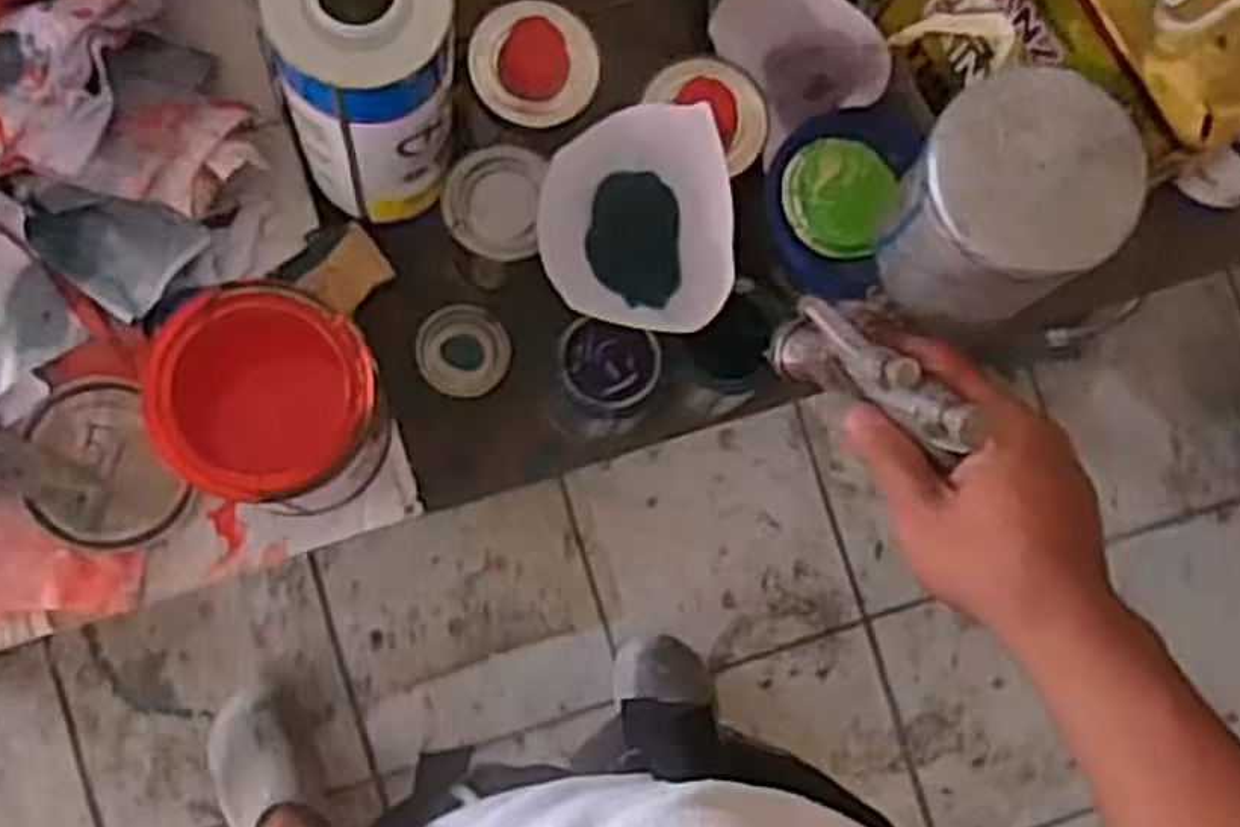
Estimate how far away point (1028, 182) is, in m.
0.429
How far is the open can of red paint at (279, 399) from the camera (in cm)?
61.6
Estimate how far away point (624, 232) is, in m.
0.608
